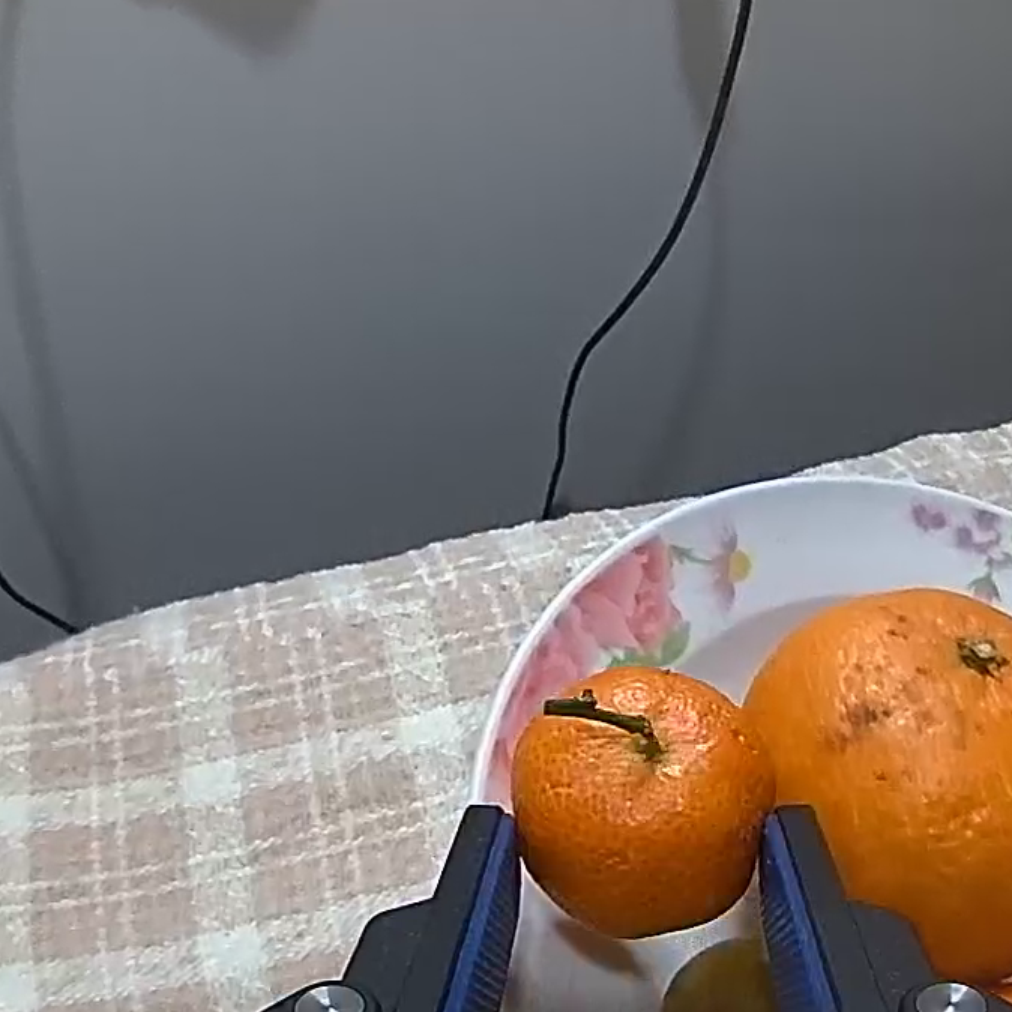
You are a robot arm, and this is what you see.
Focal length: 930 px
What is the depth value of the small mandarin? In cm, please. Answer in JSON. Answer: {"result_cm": 11.0}
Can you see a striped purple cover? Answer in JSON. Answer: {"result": false}
